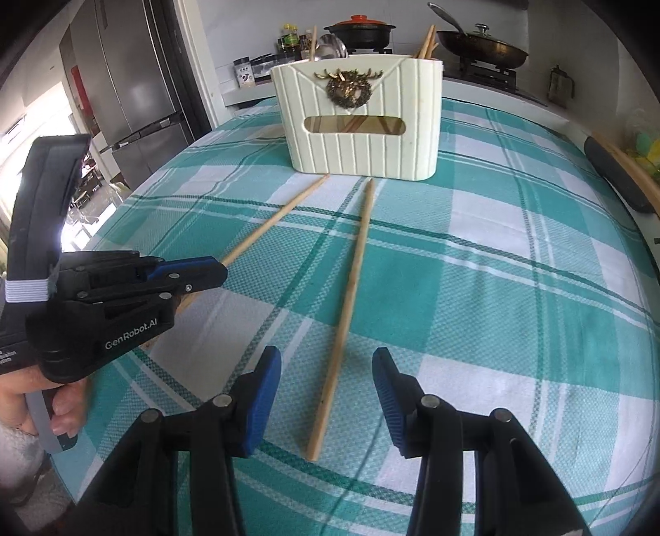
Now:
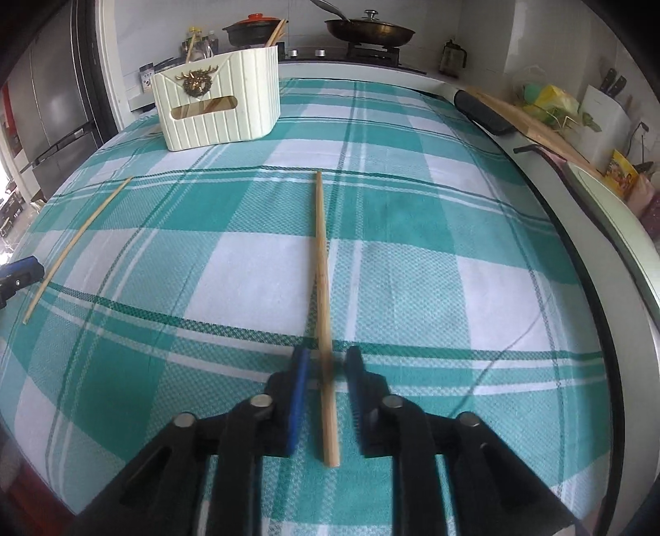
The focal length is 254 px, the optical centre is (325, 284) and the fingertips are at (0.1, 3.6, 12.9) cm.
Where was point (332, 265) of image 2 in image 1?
[541, 418]
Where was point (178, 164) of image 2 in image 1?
[317, 197]
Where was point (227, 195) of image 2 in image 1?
[413, 280]
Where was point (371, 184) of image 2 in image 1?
[565, 291]
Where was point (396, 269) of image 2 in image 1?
[585, 420]
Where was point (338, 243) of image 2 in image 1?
[548, 386]
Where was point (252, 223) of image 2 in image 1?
[461, 345]
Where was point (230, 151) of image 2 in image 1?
[391, 193]
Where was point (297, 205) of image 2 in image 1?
[507, 321]
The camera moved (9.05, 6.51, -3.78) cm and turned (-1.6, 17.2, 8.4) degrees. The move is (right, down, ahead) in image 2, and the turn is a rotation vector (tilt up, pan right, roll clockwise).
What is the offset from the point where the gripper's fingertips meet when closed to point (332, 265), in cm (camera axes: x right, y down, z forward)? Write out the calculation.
Match in image 1: (541, 418)
Lens distortion: too large to triangulate
Estimated depth ≈ 15.4 cm
Right of the camera = (x − centre x) × depth / focal length = (332 − 325) × 15.4 / 254 = 0.4 cm
Down from the camera = (y − centre y) × depth / focal length = (265 − 284) × 15.4 / 254 = -1.2 cm
Offset = (right, down, depth) − fingertips = (0.4, -1.2, 15.4) − (0.1, 3.6, 12.9) = (0.3, -4.8, 2.5) cm
Between the fingers? no
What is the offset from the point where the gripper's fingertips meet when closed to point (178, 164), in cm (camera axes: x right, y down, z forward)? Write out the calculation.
Match in image 1: (317, 197)
Lens distortion: too large to triangulate
Estimated depth ≈ 23.3 cm
Right of the camera ≈ -17.0 cm
Down from the camera ≈ -14.0 cm
Offset = (right, down, depth) − fingertips = (-17.0, -14.0, 23.3) − (0.1, 3.6, 12.9) = (-17.1, -17.6, 10.4) cm
Between the fingers? no
